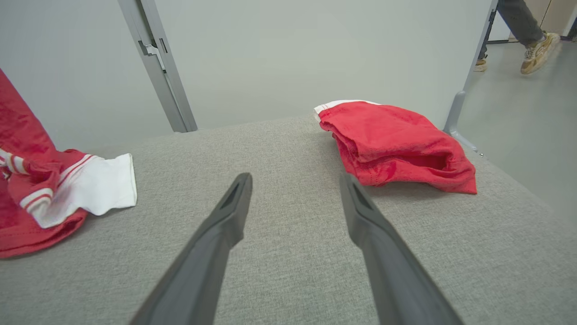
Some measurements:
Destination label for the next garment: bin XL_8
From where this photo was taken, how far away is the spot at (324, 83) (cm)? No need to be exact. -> That's 70 centimetres.
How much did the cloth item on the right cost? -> Can't tell from the photo.
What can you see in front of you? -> Two red and white cloth items lie on a grey surface beyond your gripper's two dark fingers, with pale panels behind and a person's legs in the background at the upper right.
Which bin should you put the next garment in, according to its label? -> The next garment should go in bin XL_8.
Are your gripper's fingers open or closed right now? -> They are open, with a gap between them.
